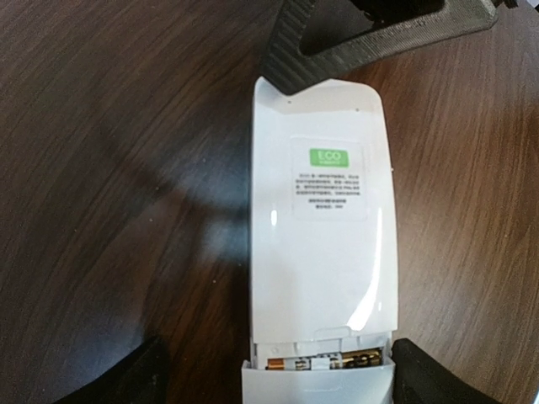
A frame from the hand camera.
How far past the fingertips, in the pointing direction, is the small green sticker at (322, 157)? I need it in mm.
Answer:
36 mm
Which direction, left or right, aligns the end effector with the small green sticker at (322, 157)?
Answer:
right
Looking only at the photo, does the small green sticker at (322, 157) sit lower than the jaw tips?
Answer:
no
